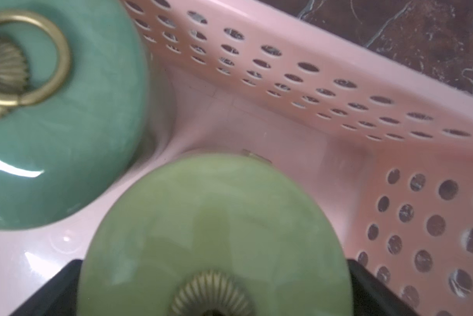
Compute the lateral displacement of the pink basket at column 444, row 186 from the center of the fingertips.
A: right 10.0 centimetres
B: left 10.0 centimetres
A
Would the gripper have to move left or right to meet the light blue tea canister at column 15, row 72?
A: right
B: left
B
How far must the jaws travel forward to reach the level of the pink basket?
A: 2.8 centimetres
B: 4.4 centimetres
A
